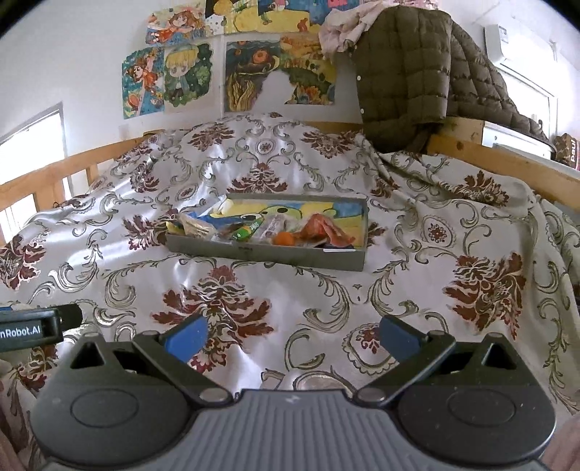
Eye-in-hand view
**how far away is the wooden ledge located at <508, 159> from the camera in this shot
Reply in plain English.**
Maybe 43.0 centimeters.

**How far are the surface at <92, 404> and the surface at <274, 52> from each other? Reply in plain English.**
Approximately 137.8 centimeters.

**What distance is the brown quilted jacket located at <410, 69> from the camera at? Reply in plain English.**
Roughly 67.4 centimeters from the viewpoint.

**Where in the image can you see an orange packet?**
<326, 230>

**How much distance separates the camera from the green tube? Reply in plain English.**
43.0 centimeters from the camera.

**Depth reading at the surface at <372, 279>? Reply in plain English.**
Maybe 36.7 centimeters.

